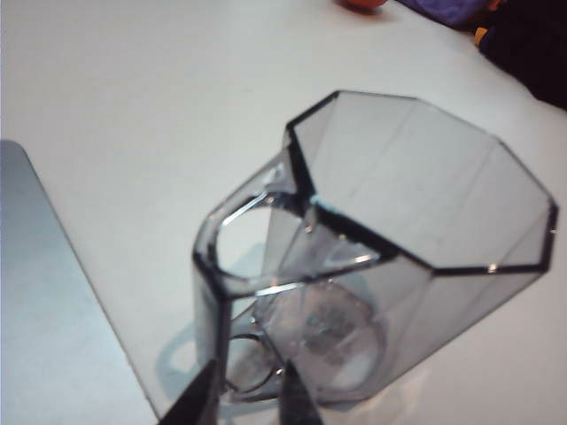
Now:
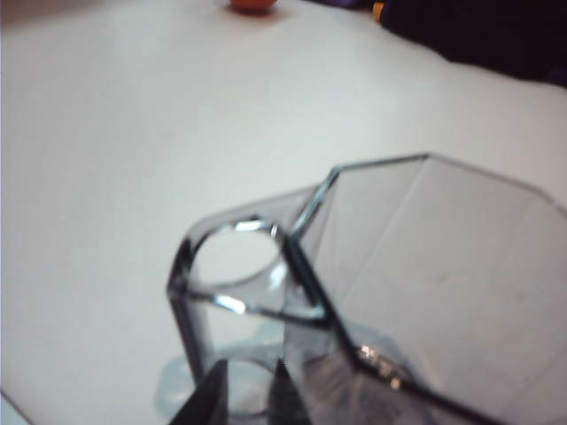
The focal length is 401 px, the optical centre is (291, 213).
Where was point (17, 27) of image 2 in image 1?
out of view
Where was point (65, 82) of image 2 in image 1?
[181, 26]
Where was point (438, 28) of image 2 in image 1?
[535, 64]
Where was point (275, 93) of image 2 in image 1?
[356, 81]
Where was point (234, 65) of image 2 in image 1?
[327, 49]
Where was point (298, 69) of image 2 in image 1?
[384, 67]
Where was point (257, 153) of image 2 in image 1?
hidden
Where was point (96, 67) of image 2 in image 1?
[209, 21]
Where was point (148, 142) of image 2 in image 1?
[233, 90]
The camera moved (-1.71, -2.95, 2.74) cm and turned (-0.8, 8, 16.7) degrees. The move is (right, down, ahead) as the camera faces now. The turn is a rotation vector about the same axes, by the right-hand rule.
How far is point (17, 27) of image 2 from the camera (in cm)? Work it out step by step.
In image 1: out of view, so can't triangulate
Depth ≈ 38.7 cm
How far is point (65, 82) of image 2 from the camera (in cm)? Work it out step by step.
In image 1: (181, 26)
Lens distortion: small
Corrected for the turn = (181, 26) rotated by (0.8, -8, -16.7) degrees = (63, 58)
Disparity in y = 58 − 82 = -24 px
Pixels from centre = 58 − 213 = -155 px
Depth = (focal length × move down − pixels from centre × move ahead) ÷ disparity = (401 × (-2.95) − (-155) × 2.74) ÷ (-24) = (-1182.95 − (-424.7)) ÷ (-24) = -758.25 ÷ (-24) = 31.6 cm
